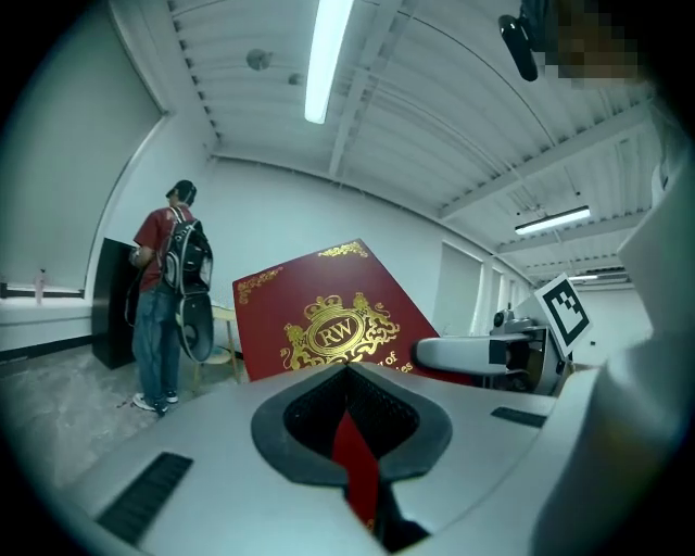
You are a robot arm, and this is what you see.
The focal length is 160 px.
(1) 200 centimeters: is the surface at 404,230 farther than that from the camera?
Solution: yes
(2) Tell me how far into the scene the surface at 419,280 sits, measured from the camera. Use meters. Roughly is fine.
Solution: about 2.59 meters
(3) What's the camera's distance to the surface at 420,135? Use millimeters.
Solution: about 1399 millimeters
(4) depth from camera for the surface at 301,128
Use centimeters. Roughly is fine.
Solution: about 160 centimeters
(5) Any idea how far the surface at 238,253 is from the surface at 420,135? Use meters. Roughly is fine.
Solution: about 2.69 meters
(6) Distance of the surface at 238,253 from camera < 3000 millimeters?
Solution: yes
